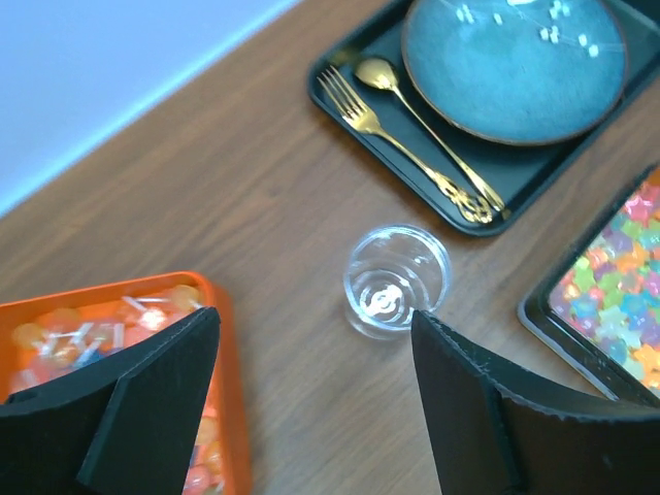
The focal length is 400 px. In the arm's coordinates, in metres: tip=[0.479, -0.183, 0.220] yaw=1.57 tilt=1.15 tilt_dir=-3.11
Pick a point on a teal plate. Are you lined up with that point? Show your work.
Teal plate: at (523, 72)
Where the gripper would land if lowered vertically: (340, 352)
Offset right in the picture: about 0.184 m
Offset up in the picture: about 0.267 m
Picture right, in the arm's axes = (cos(yaw), sin(yaw)) = (cos(1.57), sin(1.57)) = (0.001, 1.000)
Picture up, in the arm's axes = (-sin(yaw), cos(yaw)) = (-1.000, 0.001)
Move = offset right * picture right + offset up * picture up = 0.184 * (0.001, 1.000) + 0.267 * (-1.000, 0.001) = (-0.267, 0.184) m
New position = tip + move = (0.479, -0.183) + (-0.267, 0.184) = (0.212, 0.001) m
Distance to move = sqrt((-0.267)^2 + 0.184^2) = 0.324 m
Lined up (within 0.02 m)? 0.324 >= 0.02, so no
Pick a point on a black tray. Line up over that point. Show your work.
Black tray: at (519, 172)
Where the gripper would land if lowered vertically: (340, 352)
Offset right in the picture: about 0.168 m
Offset up in the picture: about 0.161 m
Picture right, in the arm's axes = (cos(yaw), sin(yaw)) = (cos(1.57), sin(1.57)) = (0.001, 1.000)
Picture up, in the arm's axes = (-sin(yaw), cos(yaw)) = (-1.000, 0.001)
Move = offset right * picture right + offset up * picture up = 0.168 * (0.001, 1.000) + 0.161 * (-1.000, 0.001) = (-0.161, 0.168) m
New position = tip + move = (0.479, -0.183) + (-0.161, 0.168) = (0.318, -0.015) m
Distance to move = sqrt((-0.161)^2 + 0.168^2) = 0.233 m
Lined up to begin with (within 0.02 m)? 0.233 >= 0.02, so no
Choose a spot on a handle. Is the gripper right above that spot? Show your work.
Handle: at (475, 210)
Where the gripper would land if lowered vertically: (340, 352)
Offset right in the picture: about 0.123 m
Offset up in the picture: about 0.123 m
Picture right, in the arm's axes = (cos(yaw), sin(yaw)) = (cos(1.57), sin(1.57)) = (0.001, 1.000)
Picture up, in the arm's axes = (-sin(yaw), cos(yaw)) = (-1.000, 0.001)
Move = offset right * picture right + offset up * picture up = 0.123 * (0.001, 1.000) + 0.123 * (-1.000, 0.001) = (-0.123, 0.123) m
New position = tip + move = (0.479, -0.183) + (-0.123, 0.123) = (0.356, -0.060) m
Distance to move = sqrt((-0.123)^2 + 0.123^2) = 0.174 m
Lined up (within 0.02 m)? 0.174 >= 0.02, so no
